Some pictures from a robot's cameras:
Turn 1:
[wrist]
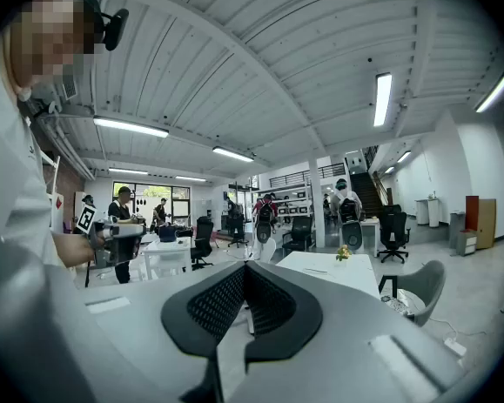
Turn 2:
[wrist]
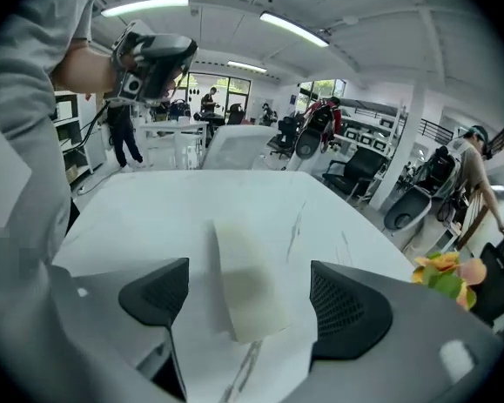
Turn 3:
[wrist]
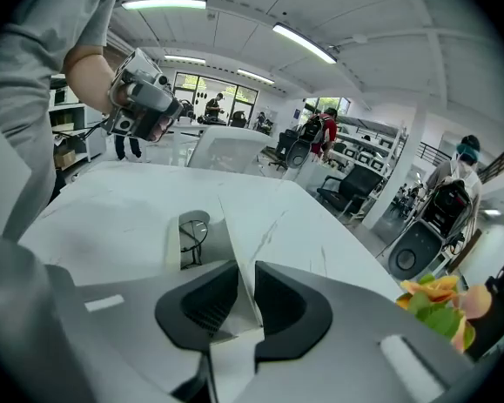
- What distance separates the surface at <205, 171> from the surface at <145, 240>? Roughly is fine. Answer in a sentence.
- It comes to 0.3 m.
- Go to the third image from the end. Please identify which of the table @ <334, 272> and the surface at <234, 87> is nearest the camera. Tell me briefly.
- Should be the table @ <334, 272>.
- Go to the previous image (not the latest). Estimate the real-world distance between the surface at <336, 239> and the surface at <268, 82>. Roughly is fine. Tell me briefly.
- ~6.4 m
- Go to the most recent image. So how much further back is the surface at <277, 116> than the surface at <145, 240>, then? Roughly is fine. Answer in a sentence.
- The surface at <277, 116> is farther by 5.1 m.
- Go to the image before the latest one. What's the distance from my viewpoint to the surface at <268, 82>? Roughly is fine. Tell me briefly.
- 4.2 m, roughly.
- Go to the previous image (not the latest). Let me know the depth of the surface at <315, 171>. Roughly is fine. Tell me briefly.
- Roughly 2.2 m.
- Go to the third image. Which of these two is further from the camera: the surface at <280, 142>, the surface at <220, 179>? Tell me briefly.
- Farther: the surface at <280, 142>
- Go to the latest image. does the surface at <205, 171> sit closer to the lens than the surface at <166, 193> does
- no
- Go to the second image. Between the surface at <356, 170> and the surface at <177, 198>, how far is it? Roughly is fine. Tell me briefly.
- Roughly 2.1 m in a straight line.
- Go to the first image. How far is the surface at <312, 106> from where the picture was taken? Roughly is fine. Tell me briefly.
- 1.8 m.
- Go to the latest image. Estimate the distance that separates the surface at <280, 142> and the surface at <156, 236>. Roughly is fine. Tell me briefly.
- Somewhere around 3.7 m.
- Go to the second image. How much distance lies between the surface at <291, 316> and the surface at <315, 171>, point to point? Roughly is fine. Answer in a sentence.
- My estimate is 2.4 m.
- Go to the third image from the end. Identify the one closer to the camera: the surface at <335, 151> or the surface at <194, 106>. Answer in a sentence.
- It's the surface at <194, 106>.
